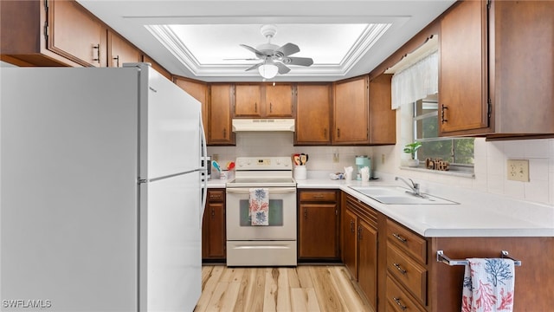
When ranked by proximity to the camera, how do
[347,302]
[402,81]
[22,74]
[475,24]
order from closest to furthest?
[22,74] → [475,24] → [347,302] → [402,81]

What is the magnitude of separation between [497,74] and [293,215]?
7.03 ft

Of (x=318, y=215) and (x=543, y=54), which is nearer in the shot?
(x=543, y=54)

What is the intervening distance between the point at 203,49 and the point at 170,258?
2200mm

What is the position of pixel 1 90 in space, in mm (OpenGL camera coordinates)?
(-1230, 292, -1170)

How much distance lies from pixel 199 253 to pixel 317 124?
2038 millimetres

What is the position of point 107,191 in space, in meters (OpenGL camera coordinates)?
(-0.78, -0.16, -1.21)

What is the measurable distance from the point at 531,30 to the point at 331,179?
2405 millimetres

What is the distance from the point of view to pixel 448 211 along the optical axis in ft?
5.24

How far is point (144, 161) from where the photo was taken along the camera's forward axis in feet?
4.04

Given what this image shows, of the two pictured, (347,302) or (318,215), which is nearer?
(347,302)

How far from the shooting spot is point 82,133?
3.95ft

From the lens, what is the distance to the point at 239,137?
359 centimetres

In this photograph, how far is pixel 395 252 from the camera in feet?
5.33

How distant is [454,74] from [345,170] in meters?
1.84

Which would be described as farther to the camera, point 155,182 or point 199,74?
point 199,74

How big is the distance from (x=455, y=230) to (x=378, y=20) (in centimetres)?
143

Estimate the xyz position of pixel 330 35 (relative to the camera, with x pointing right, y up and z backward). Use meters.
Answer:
(0.51, 1.16, -2.53)

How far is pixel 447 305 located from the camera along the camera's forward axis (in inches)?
49.0

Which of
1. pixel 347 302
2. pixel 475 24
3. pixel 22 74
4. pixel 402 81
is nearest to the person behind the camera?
pixel 22 74

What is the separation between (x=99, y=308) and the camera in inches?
48.1

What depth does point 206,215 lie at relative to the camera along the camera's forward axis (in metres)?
2.93

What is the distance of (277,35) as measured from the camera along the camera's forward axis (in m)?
2.51
